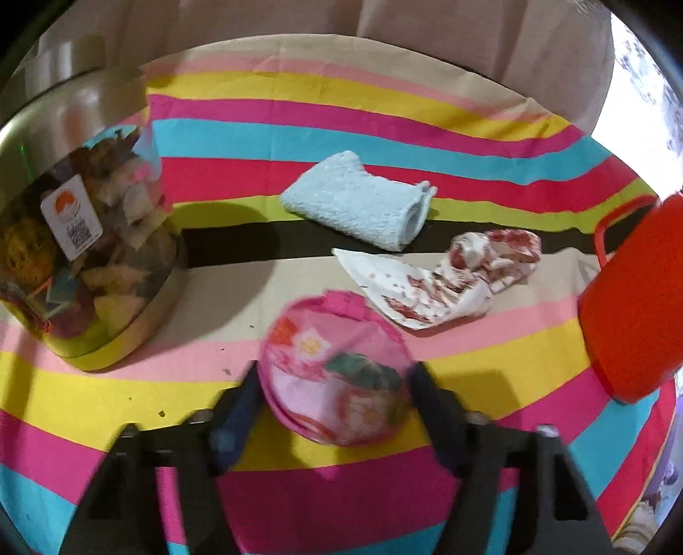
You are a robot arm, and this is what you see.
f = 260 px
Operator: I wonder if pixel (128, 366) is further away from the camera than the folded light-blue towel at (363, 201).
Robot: no
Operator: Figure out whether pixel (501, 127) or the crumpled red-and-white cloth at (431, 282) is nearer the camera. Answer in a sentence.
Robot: Between the crumpled red-and-white cloth at (431, 282) and pixel (501, 127), the one more in the foreground is the crumpled red-and-white cloth at (431, 282).
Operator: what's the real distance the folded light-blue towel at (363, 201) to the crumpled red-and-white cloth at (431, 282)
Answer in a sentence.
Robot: The real-world distance between the folded light-blue towel at (363, 201) and the crumpled red-and-white cloth at (431, 282) is approximately 77 mm.
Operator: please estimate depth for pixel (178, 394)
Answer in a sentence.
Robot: The camera's distance to pixel (178, 394) comes out to 112 mm.
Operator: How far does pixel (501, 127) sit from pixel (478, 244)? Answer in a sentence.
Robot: The segment joining pixel (478, 244) and pixel (501, 127) has a length of 403 mm.
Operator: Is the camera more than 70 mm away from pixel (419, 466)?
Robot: yes
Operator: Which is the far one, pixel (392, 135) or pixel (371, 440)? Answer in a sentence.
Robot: Of pixel (392, 135) and pixel (371, 440), the camera is farther from pixel (392, 135).
